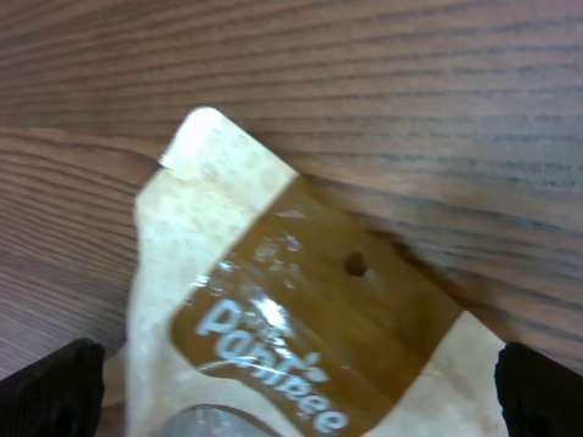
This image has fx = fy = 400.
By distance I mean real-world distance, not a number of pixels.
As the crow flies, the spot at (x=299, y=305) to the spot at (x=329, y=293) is 1 centimetre.
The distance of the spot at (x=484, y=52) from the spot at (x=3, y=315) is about 28 centimetres.
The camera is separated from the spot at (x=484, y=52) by 13 centimetres.
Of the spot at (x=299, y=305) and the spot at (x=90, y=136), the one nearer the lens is the spot at (x=299, y=305).
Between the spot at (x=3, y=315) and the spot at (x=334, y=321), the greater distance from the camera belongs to the spot at (x=3, y=315).
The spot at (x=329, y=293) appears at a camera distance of 12 centimetres.
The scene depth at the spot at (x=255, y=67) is 17 centimetres.
